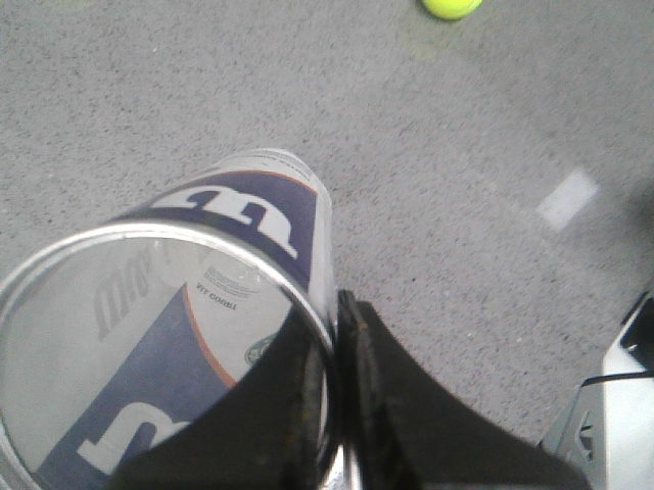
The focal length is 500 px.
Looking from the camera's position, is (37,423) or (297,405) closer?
(297,405)

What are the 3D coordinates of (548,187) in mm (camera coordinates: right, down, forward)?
(200, -32, 458)

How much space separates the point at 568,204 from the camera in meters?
0.457

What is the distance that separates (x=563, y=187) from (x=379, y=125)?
180mm

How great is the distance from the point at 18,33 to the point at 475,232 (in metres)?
0.401

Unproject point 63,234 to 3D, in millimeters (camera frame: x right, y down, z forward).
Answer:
(-183, 8, 350)

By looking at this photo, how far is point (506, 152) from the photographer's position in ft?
1.515

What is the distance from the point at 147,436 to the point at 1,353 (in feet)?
0.135

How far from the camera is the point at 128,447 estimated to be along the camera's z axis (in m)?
0.126

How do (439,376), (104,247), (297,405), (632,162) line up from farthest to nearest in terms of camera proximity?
(632,162) > (439,376) > (104,247) > (297,405)

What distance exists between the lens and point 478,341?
0.389m

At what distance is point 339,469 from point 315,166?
32.3cm

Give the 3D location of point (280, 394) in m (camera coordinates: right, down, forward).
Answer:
(-0.007, 0.025, 0.073)

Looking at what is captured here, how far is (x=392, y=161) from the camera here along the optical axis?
431 mm

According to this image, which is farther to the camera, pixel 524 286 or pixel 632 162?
pixel 632 162

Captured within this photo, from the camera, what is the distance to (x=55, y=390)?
4.83 inches

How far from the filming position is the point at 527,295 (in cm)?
41.3

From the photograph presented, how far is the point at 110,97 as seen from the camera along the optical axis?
0.394m

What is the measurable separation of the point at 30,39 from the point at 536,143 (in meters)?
0.443

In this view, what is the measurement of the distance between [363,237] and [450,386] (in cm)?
12.8

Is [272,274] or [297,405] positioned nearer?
[297,405]

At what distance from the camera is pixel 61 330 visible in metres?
0.124

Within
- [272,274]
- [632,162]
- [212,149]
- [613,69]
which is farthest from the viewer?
[613,69]
